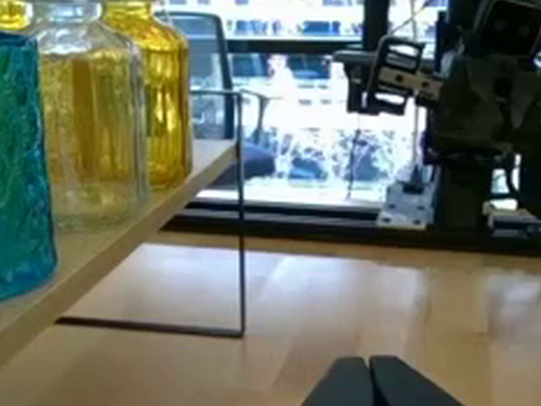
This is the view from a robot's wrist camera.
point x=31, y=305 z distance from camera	10.4 inches.
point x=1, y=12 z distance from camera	14.3 inches.
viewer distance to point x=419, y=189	31.8 inches.
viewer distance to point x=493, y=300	24.4 inches.
